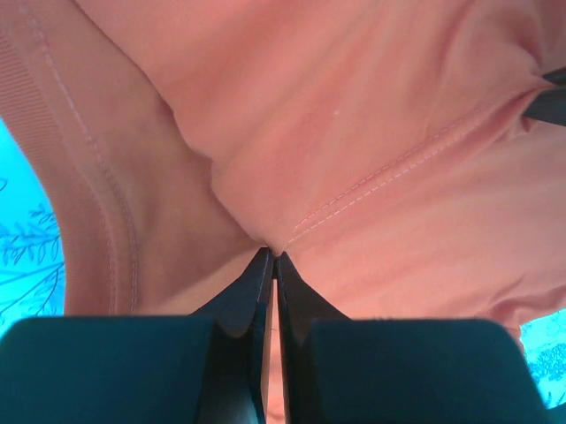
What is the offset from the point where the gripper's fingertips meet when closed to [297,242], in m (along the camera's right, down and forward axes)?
(0.011, -0.005, 0.012)

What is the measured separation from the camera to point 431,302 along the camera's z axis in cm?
21.3

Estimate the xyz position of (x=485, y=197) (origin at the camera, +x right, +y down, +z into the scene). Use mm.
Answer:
(113, -10, 187)

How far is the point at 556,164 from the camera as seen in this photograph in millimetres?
188

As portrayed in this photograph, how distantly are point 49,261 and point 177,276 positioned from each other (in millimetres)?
50

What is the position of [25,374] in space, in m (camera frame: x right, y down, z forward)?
(-0.022, 0.014, 0.030)

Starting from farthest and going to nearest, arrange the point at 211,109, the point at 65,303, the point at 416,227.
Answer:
the point at 416,227 > the point at 65,303 > the point at 211,109

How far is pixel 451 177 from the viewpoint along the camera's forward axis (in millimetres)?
172

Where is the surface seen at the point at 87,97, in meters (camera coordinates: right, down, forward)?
(-0.062, -0.038, 0.112)

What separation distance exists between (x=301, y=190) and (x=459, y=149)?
0.265 ft

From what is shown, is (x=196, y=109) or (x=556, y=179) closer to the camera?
(x=196, y=109)

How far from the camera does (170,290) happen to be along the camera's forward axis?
0.501ft

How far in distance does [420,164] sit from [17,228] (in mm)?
170

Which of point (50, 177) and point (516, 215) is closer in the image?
point (50, 177)

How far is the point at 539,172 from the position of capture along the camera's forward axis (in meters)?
0.188

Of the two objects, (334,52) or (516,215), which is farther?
(516,215)

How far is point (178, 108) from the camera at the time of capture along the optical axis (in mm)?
119

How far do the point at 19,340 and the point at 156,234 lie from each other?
0.113 metres

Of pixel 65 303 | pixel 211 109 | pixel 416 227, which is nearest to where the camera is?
pixel 211 109

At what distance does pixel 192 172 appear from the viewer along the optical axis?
134mm

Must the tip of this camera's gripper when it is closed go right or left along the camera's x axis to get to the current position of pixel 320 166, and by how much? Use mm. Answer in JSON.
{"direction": "right", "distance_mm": 20}

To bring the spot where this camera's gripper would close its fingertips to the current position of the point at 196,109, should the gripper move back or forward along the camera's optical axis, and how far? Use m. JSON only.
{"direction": "back", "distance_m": 0.031}

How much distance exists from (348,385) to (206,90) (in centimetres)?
10.8

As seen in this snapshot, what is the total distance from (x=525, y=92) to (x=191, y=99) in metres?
0.139

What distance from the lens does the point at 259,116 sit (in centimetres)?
12.4

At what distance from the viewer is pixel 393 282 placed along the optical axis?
19.6 cm

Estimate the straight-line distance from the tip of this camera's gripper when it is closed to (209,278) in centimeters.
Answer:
3.2
